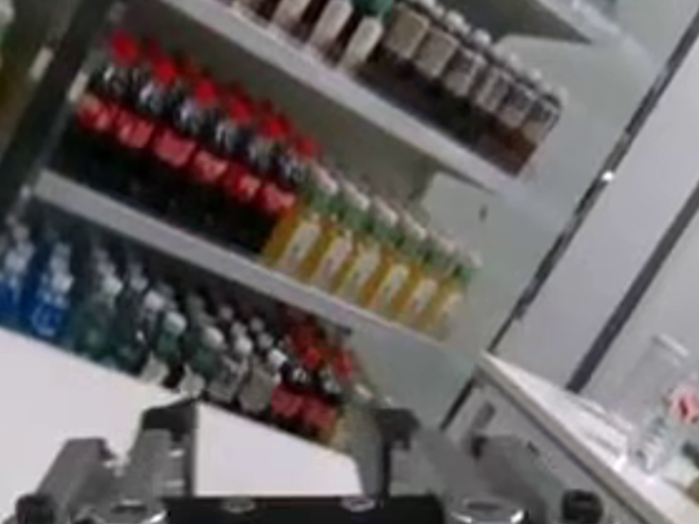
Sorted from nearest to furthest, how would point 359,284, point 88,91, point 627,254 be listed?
point 88,91 → point 359,284 → point 627,254

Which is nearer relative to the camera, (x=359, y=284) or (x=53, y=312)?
(x=53, y=312)

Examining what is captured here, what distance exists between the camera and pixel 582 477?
134.8cm

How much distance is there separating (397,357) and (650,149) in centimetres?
117.9

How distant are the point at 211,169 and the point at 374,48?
0.367m

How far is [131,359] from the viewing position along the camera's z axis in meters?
1.415

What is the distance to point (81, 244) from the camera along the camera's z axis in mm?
1467

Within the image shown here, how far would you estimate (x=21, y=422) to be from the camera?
46.6 centimetres

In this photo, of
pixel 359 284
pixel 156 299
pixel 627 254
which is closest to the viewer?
pixel 156 299

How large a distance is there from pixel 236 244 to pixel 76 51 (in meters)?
0.476

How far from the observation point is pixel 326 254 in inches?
60.00

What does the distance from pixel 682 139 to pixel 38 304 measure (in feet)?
6.512

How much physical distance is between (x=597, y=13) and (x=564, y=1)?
6.6cm

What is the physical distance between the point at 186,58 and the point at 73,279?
0.463 metres

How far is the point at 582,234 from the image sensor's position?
2556mm

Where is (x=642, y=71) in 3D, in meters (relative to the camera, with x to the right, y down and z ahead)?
(0.529, -0.351, 1.586)

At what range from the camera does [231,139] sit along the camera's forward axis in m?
1.374

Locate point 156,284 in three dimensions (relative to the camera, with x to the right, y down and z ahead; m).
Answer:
(-0.369, 0.043, 1.544)

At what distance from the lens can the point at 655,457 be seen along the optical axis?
141.4 centimetres

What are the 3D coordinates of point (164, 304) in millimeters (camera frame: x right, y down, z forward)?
(-328, 75, 1432)

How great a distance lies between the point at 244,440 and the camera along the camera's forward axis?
2.039ft

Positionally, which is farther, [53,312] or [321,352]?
[321,352]

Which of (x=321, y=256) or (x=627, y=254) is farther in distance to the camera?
(x=627, y=254)
